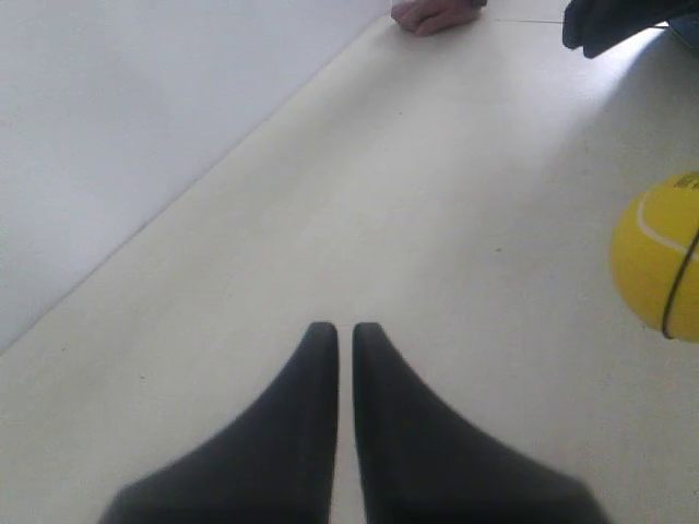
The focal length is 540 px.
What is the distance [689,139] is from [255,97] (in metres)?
0.470

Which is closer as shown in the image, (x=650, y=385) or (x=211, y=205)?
(x=650, y=385)

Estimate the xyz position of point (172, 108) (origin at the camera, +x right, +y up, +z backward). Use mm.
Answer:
(-177, 131, -547)

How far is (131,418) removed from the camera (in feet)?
1.309

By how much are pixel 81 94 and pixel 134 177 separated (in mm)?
99

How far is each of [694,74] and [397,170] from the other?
1.194ft

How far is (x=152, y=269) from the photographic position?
20.43 inches

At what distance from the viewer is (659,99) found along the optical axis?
0.593m

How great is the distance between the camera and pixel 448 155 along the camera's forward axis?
0.575 metres

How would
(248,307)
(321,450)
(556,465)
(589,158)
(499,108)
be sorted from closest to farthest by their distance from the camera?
(321,450)
(556,465)
(248,307)
(589,158)
(499,108)

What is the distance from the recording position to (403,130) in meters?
0.623

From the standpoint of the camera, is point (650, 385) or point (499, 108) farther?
point (499, 108)

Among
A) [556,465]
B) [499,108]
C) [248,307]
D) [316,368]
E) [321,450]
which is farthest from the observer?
[499,108]

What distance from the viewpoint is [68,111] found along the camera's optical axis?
0.455m

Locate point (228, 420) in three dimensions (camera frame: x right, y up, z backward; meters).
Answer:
(-0.083, -0.129, -0.382)

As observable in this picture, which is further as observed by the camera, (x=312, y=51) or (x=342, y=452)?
(x=312, y=51)

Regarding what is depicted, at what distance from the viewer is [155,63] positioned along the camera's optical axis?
1.676 ft

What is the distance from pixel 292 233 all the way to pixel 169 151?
162mm

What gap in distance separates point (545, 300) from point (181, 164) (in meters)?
0.393

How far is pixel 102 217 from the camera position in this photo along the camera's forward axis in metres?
0.517

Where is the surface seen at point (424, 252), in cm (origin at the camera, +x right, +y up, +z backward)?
(6.8, -1.3, -47.2)

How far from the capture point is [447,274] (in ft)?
1.475

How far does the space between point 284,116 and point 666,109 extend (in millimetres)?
437
